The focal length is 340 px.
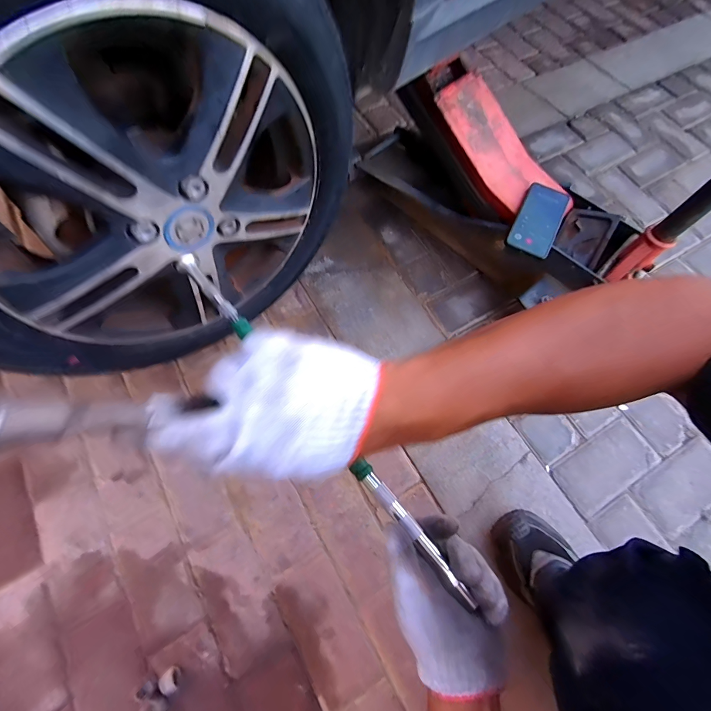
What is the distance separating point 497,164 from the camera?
0.639 meters

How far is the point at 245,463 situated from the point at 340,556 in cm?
43.6

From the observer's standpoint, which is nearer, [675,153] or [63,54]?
[63,54]

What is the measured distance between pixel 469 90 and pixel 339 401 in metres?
0.687

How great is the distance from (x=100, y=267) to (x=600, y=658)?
530 mm

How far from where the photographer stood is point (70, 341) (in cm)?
40.1

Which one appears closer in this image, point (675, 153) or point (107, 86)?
point (107, 86)

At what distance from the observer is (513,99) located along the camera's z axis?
99.4 centimetres

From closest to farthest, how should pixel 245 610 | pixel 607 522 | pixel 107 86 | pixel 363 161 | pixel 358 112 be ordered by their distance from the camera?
pixel 107 86, pixel 245 610, pixel 607 522, pixel 363 161, pixel 358 112

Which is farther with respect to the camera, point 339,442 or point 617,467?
point 617,467

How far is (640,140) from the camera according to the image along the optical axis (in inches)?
36.52

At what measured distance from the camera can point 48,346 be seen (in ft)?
1.255

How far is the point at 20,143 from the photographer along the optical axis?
248mm

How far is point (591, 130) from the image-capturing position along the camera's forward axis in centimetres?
91.5

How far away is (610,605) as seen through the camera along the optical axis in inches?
8.42

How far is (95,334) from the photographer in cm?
42.1

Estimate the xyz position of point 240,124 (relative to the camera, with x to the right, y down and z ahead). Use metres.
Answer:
(-0.119, -0.239, 0.347)

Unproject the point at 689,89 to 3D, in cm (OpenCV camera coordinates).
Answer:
(103.4, -82.2, 103.9)

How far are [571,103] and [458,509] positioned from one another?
3.771ft

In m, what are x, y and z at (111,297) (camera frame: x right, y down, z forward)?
(-0.286, -0.068, 0.394)

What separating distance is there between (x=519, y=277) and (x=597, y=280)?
0.459 ft

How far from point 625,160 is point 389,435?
3.703 feet

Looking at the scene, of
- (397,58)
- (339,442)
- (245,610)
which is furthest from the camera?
(245,610)
